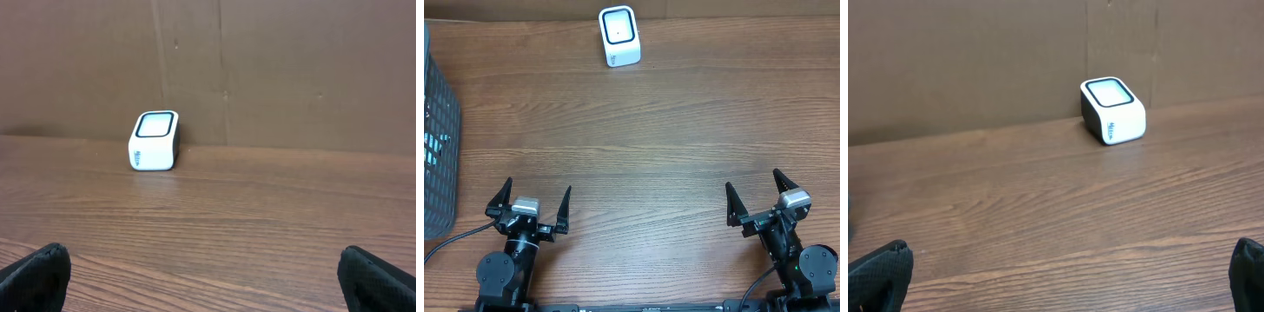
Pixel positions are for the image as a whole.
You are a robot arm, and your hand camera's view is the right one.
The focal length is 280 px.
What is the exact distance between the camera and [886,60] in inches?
21.40

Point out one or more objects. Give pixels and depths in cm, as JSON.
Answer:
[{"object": "scanner", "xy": [1112, 110], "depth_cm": 48.6}]

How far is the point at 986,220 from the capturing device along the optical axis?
1.186ft

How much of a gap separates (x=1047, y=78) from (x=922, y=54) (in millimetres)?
245

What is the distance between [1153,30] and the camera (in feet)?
1.876

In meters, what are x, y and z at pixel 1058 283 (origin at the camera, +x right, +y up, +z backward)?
(0.002, -0.124, -0.275)

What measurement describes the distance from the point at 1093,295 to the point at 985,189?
22.6 centimetres

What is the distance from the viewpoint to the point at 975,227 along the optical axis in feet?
1.149

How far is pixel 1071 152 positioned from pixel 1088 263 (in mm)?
234

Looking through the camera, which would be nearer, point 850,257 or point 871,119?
point 850,257

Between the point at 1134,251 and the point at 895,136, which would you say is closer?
the point at 1134,251

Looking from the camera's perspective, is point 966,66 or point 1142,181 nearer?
point 1142,181

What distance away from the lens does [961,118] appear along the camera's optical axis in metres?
0.618

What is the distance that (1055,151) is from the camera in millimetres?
501

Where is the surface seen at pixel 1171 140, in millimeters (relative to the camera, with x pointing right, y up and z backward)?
(209, 27, -502)

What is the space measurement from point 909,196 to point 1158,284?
35.6 cm

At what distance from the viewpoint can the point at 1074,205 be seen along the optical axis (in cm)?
37.1

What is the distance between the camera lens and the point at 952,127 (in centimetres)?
62.6
